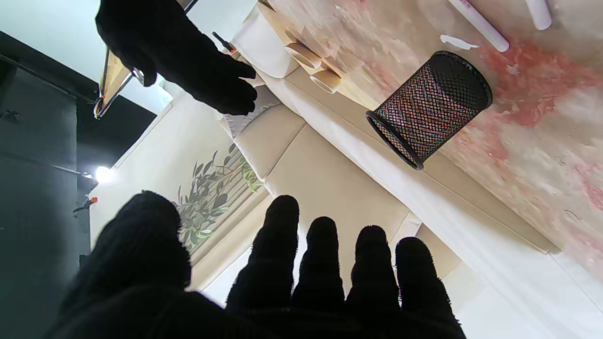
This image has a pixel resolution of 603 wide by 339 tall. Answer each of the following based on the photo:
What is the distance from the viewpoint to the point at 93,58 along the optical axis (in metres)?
3.373

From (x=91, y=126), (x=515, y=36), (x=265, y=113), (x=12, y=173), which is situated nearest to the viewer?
(x=515, y=36)

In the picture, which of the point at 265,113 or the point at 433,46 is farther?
the point at 265,113

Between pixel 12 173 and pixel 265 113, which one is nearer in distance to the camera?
pixel 265 113

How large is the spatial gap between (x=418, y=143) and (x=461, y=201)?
0.311 meters

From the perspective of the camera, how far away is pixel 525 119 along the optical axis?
0.242 m

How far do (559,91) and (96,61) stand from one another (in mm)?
4633

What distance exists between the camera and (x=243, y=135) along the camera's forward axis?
0.852 metres

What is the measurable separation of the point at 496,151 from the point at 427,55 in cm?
16.4

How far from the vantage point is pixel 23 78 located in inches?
121.99

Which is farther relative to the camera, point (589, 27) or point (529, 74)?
point (529, 74)

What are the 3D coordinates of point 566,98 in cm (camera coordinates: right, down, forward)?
(19.1, -5.5, 18.4)

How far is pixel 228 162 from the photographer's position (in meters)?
0.840

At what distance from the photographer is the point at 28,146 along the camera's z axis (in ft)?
9.053

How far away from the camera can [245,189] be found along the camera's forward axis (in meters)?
0.760

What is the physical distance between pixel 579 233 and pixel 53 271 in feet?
11.446

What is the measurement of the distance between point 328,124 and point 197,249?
0.514m

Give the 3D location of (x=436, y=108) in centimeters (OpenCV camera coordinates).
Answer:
(13.8, -6.9, 27.0)

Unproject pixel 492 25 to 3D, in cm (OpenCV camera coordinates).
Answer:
(13.8, -10.9, 18.8)

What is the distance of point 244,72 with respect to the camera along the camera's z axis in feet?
1.101

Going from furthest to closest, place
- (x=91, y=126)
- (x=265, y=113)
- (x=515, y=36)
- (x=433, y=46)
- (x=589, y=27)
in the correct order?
(x=91, y=126), (x=265, y=113), (x=433, y=46), (x=515, y=36), (x=589, y=27)

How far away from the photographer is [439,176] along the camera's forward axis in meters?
0.537

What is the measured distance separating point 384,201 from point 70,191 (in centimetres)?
362.9
